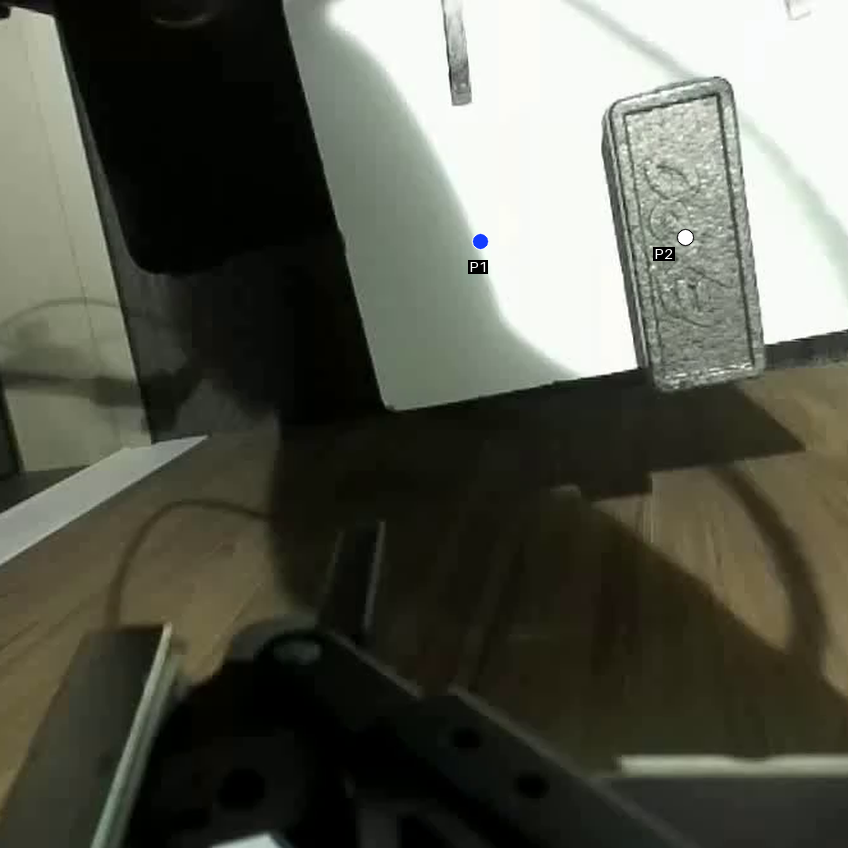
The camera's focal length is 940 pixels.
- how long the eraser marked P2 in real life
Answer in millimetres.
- 131 millimetres.
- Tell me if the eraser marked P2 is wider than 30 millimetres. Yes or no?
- Yes.
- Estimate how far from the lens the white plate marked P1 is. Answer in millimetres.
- 435 millimetres.
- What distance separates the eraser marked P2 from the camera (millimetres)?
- 418 millimetres.
